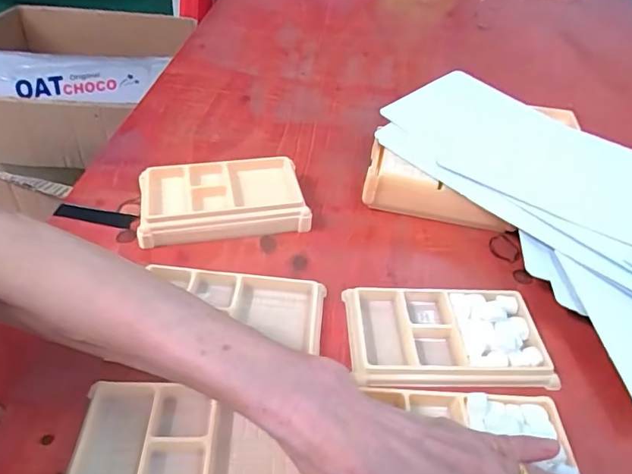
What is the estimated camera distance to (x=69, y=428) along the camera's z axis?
27.9 cm

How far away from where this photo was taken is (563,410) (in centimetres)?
31.2

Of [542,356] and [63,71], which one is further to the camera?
[63,71]

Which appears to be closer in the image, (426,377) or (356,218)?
(426,377)

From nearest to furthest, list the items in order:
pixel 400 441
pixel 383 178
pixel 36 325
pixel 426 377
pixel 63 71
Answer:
pixel 400 441, pixel 36 325, pixel 426 377, pixel 383 178, pixel 63 71

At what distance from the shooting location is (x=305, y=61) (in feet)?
2.29

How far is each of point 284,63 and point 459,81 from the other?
0.930 ft

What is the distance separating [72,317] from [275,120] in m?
0.38

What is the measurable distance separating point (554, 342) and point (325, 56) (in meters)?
0.52

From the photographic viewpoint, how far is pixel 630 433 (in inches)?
11.87

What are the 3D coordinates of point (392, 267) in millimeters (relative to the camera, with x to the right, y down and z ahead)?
(62, 25, 392)

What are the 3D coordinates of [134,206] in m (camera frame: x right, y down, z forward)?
(-0.160, -0.027, 0.424)

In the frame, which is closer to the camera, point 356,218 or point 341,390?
point 341,390

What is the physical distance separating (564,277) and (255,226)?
0.24 meters

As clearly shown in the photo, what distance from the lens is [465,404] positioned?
296mm

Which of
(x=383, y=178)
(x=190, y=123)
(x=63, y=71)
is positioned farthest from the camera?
(x=63, y=71)

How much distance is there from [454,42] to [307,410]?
813mm

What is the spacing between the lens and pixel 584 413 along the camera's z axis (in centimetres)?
31.1

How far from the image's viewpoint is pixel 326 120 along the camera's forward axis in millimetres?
569

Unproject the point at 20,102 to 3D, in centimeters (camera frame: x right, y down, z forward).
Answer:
(-78.7, -35.9, 127.1)

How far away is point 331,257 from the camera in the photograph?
39.6cm

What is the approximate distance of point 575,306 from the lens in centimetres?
34.6

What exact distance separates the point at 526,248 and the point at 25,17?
1.68 m
